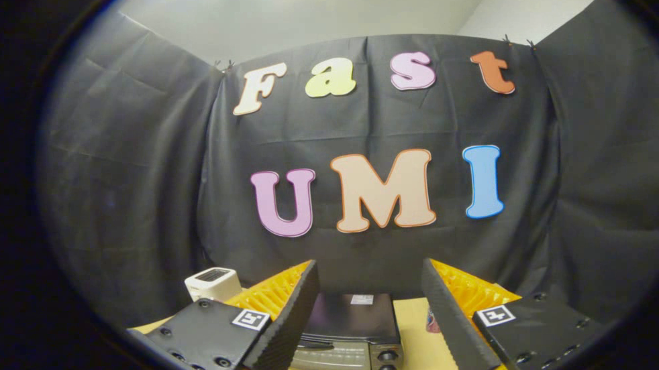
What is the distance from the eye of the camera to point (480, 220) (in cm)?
67.3

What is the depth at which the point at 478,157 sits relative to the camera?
0.679m

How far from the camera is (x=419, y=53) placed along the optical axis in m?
0.786

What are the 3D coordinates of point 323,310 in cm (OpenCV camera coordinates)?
(-3.1, 34.4, 44.9)

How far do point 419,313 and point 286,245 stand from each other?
0.601 m

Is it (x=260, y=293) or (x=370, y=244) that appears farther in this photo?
(x=370, y=244)

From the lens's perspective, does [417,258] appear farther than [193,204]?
No

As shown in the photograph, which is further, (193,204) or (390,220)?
(193,204)

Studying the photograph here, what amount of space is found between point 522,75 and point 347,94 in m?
0.892

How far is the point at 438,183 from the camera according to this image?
28.33 inches

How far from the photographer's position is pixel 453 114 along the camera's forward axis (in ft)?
2.359

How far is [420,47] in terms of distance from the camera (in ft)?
2.588

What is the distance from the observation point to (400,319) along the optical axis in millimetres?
587

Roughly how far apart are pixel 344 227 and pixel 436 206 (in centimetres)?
34.9

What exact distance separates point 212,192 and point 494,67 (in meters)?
1.558

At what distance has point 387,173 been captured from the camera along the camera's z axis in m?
0.768

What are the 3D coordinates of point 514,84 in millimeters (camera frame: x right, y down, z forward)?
(824, -540, 637)
